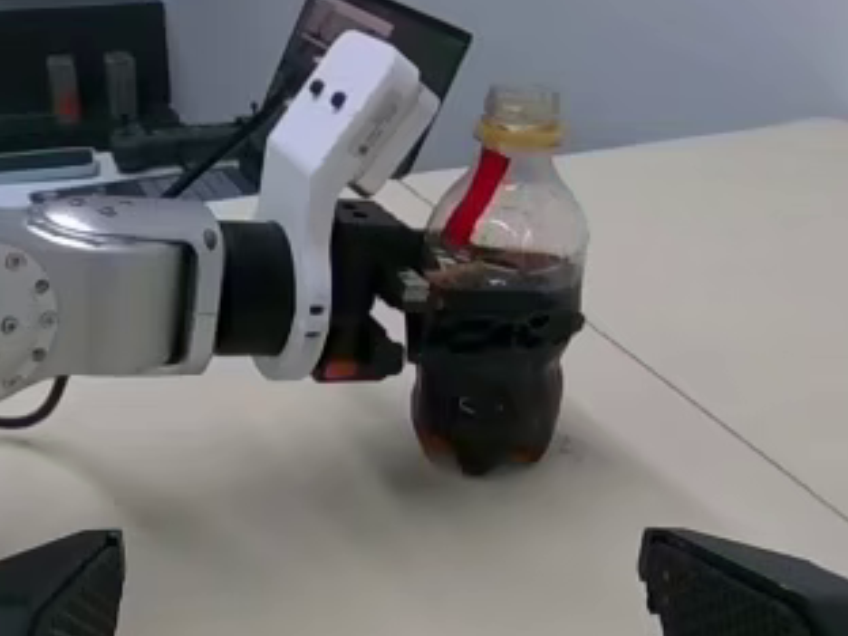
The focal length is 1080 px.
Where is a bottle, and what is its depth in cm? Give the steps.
Position in the image: (509, 232)
Edge pixels: (488, 470), (520, 88)
Apparent size = sqrt((520 - 488)**2 + (470 - 88)**2) = 383 px
Actual size ~ 14.4 cm
Depth = focal length * actual size / apparent size = 1080 * 14.4 / 383 = 40.6 cm
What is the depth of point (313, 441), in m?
0.452
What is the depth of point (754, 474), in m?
0.432
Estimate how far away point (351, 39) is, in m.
0.349
